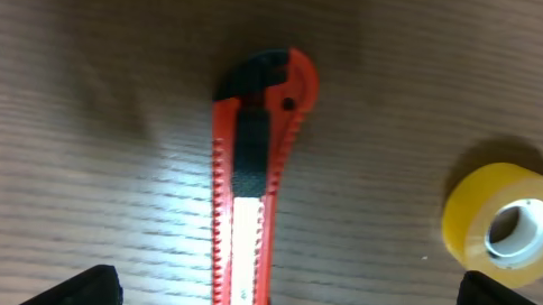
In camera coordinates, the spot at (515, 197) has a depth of 0.148 m.
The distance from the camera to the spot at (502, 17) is 0.145 m.
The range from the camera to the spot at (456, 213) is 0.158 m.
